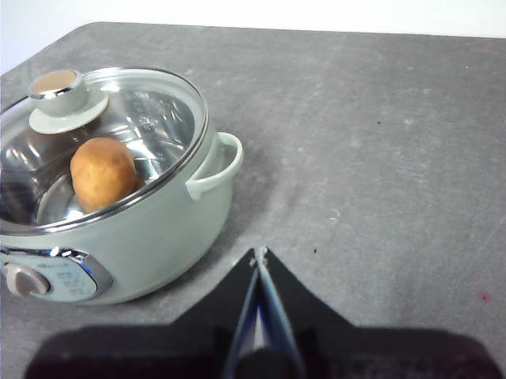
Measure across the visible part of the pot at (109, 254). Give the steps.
True size ≈ 25.6 cm
Edges: (121, 68), (121, 301)
Size in the image = 301 − 68 = 233 px
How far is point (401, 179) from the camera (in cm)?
43.4
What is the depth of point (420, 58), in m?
0.62
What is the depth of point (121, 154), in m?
0.37
